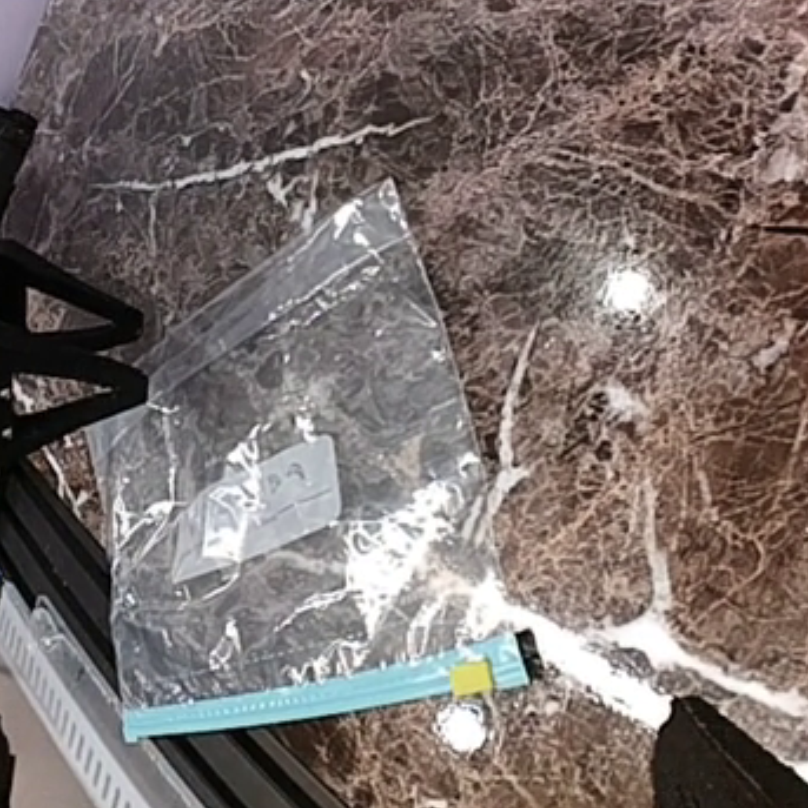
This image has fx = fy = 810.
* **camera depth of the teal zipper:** 24.4 centimeters
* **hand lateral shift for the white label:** 2.0 centimeters to the left
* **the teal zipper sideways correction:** 3.1 centimeters to the right
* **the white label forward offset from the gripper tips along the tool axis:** 19.1 centimeters
